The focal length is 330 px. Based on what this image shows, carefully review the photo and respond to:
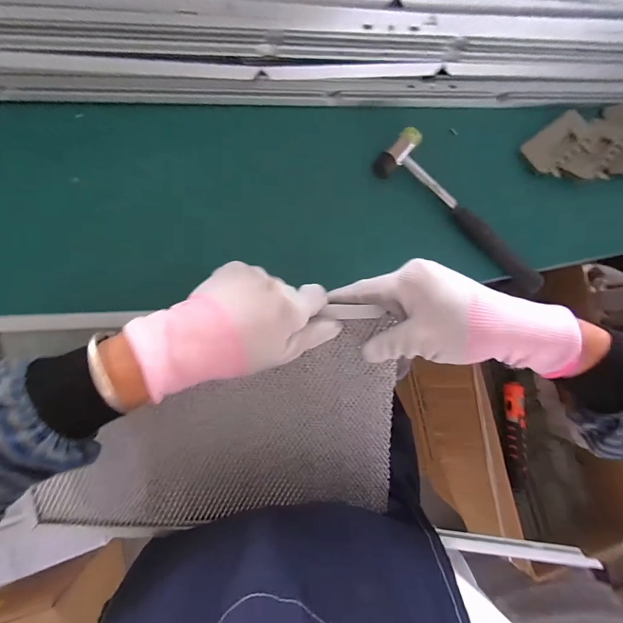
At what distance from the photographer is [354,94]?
0.379 meters

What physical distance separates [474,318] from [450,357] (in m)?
0.033

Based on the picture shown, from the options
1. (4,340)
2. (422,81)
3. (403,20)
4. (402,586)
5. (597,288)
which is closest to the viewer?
(402,586)

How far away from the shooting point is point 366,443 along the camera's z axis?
1.022 ft

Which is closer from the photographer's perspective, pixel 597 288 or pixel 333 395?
pixel 333 395

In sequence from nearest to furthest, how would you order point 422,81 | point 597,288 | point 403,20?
point 403,20 < point 422,81 < point 597,288

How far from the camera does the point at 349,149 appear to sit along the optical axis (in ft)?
1.274

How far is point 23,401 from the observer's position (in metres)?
0.190

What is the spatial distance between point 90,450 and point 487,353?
27.2cm

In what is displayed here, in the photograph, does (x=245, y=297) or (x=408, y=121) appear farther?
(x=408, y=121)

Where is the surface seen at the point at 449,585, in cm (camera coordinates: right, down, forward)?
(8.1, 16.0, 19.5)

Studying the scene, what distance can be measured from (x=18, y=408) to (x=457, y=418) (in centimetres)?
67.5

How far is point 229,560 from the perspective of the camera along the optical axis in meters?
0.198

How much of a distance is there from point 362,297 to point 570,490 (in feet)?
2.576

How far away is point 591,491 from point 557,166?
669 mm

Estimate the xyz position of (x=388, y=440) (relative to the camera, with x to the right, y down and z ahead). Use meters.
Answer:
(0.068, 0.115, 0.297)

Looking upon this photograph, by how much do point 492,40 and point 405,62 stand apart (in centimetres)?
11.1

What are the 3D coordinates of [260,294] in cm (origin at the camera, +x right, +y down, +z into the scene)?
(-3.5, -1.1, 22.5)

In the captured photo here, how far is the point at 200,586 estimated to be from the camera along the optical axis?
19.0cm

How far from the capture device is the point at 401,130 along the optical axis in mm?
385

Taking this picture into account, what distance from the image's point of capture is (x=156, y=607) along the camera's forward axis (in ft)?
0.620

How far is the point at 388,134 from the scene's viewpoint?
1.257ft

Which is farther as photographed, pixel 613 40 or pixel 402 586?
pixel 613 40
